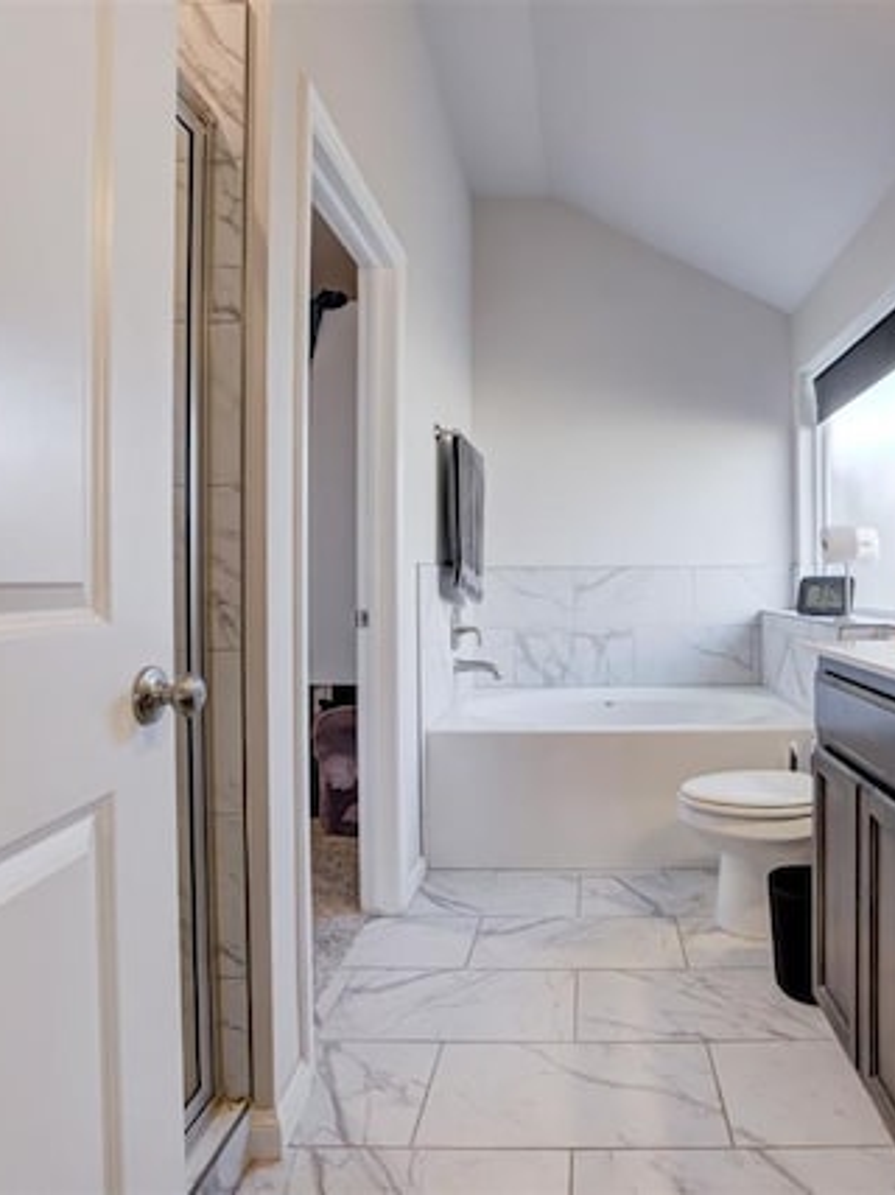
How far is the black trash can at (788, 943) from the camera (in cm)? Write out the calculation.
Edge pixels: (789, 865), (794, 1001)
Actual span: about 33.4 cm
Apparent span = sqrt((794 - 789)^2 + (1001 - 865)^2) = 136 px
Focal length: about 800 px
Depth = focal length * actual span / apparent span = 800 * 33.4 / 136 = 196.5 cm
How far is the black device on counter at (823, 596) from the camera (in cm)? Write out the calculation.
Edge pixels: (795, 597), (851, 596)
Actual span: about 23.5 cm
Apparent span = sqrt((851 - 795)^2 + (597 - 596)^2) = 56 px
Depth = focal length * actual span / apparent span = 800 * 23.5 / 56 = 335.7 cm
